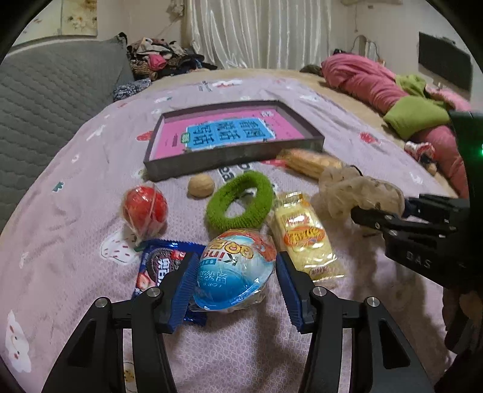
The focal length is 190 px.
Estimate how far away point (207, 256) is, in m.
0.114
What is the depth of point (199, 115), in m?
0.419
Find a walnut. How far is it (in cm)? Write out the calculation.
Position in the image: (201, 186)
Endpoints: (187, 185), (215, 186)
Span in the image = √((215 - 187)² + (186 - 185)²) = 28 px
Physical span ≈ 3.6 cm
Distance from the camera = focal length × physical span / span in the image = 190 × 3.6 / 28 = 24.4 cm
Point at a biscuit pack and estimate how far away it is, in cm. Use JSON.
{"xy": [311, 163], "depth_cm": 22.9}
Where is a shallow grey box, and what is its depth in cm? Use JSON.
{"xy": [235, 159], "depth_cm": 28.0}
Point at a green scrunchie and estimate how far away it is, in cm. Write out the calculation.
Position in the image: (263, 187)
Endpoints: (206, 206), (275, 196)
Span in the image = √((275 - 206)² + (206 - 196)²) = 70 px
Physical span ≈ 7.2 cm
Distance from the camera = focal length × physical span / span in the image = 190 × 7.2 / 70 = 19.5 cm
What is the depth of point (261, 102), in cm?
42.9
